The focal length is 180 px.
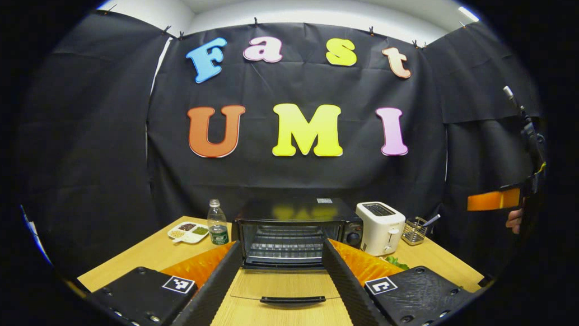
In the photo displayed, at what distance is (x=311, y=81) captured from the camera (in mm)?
844

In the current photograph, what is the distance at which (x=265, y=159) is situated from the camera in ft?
2.768

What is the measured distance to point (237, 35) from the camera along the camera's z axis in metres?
0.798

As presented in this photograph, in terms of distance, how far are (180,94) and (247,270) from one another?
98.6 cm

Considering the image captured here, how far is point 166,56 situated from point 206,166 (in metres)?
0.871

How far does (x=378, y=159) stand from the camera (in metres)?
0.824

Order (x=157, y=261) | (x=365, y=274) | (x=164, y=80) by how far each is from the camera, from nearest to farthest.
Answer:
(x=365, y=274)
(x=157, y=261)
(x=164, y=80)

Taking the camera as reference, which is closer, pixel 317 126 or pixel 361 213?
pixel 361 213

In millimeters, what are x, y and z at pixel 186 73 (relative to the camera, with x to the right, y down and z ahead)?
(-590, -591, 787)

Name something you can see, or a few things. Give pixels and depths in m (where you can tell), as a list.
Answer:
- worktop (278, 325)
- oven (288, 233): 0.584 m

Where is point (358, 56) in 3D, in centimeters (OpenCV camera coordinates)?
(41.0, -71.5, 82.1)

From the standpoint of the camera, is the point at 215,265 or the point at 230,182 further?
the point at 230,182

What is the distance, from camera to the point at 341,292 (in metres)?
0.081

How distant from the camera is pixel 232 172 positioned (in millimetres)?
831

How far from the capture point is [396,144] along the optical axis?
817mm

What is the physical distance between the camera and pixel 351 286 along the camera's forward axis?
7.2cm

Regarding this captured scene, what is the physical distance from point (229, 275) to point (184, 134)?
89.9 cm

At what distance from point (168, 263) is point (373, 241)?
0.627m
